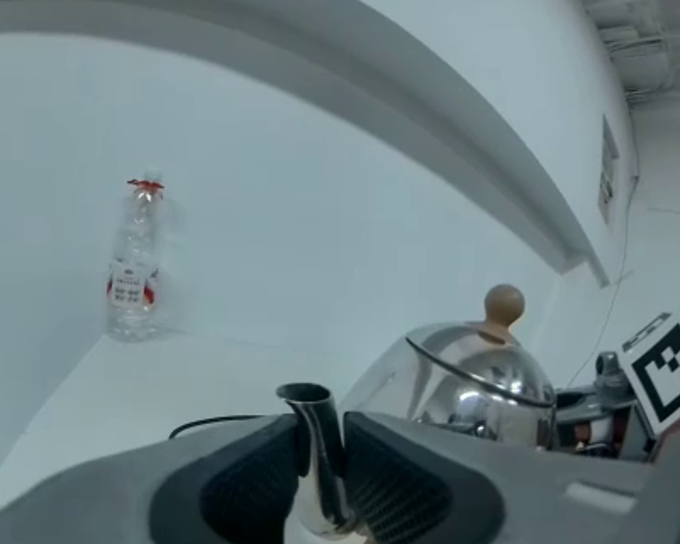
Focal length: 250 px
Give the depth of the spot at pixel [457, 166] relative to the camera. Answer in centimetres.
About 69.7 centimetres.
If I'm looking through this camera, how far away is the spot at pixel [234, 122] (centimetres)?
The spot at pixel [234, 122] sits about 44.4 centimetres away.
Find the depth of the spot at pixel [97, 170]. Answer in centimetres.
Roughly 34.7 centimetres.
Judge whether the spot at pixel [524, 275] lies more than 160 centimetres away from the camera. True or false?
False
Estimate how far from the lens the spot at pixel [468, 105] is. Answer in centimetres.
Somewhere near 54.9 centimetres.
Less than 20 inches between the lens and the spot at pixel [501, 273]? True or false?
False
